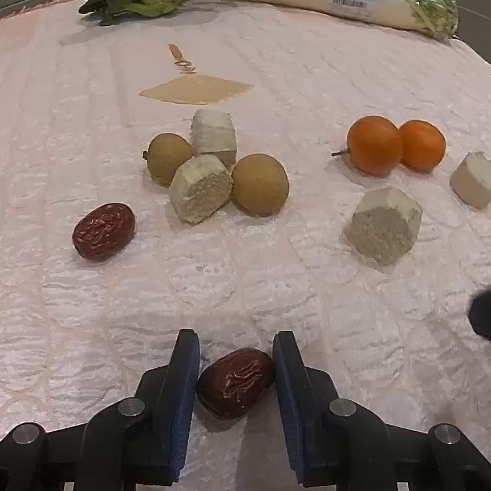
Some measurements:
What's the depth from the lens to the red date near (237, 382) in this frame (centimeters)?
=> 11 cm
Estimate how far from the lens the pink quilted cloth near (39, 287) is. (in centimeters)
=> 14 cm
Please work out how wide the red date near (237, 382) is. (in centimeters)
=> 3 cm
